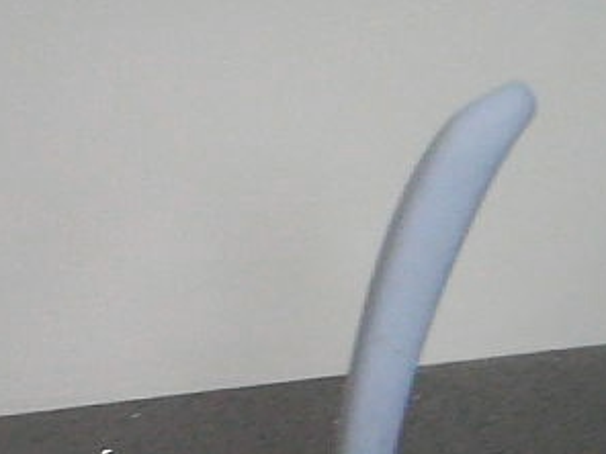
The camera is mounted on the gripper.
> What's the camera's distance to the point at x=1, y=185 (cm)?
61.1 cm.
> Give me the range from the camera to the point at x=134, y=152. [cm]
61.0 cm.
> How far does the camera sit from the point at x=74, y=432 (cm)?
65.3 cm.
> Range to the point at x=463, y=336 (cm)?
68.0 cm.
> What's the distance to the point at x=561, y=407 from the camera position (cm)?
62.9 cm.
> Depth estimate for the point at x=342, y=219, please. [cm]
63.9 cm.
